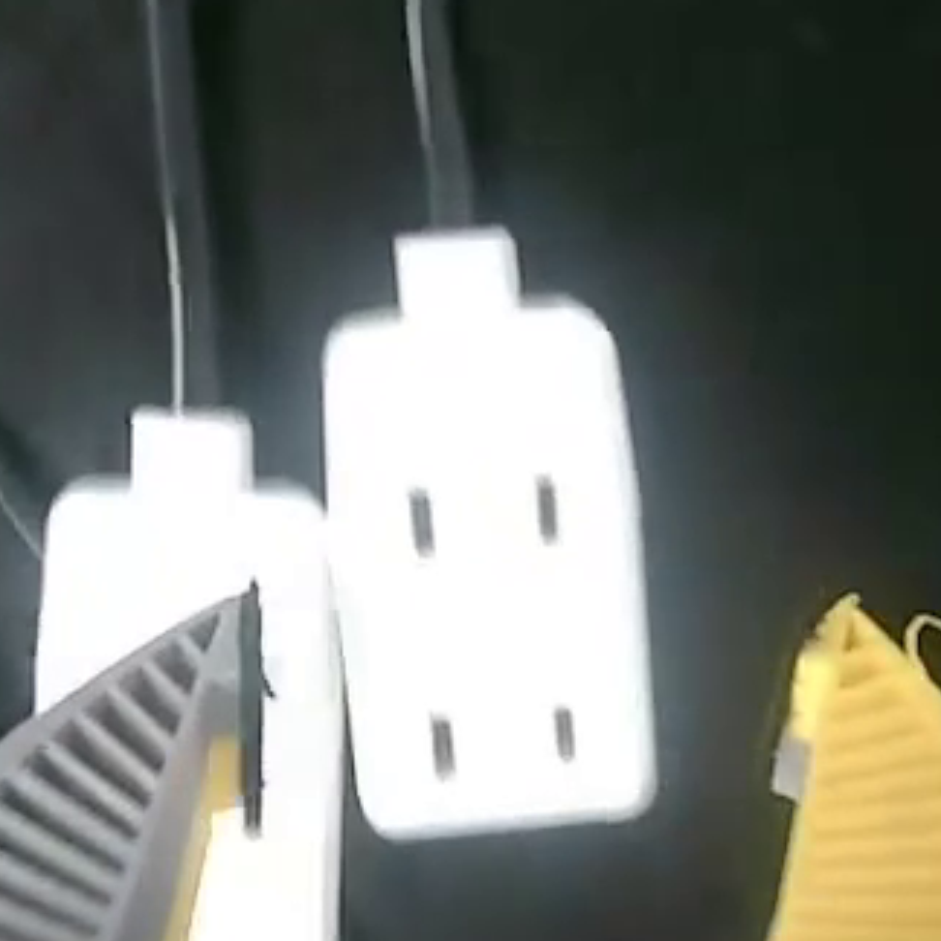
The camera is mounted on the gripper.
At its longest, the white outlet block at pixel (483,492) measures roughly 5.6 centimetres.
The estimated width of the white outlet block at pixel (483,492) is 2.8 centimetres.
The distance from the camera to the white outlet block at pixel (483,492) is 12.0 centimetres.
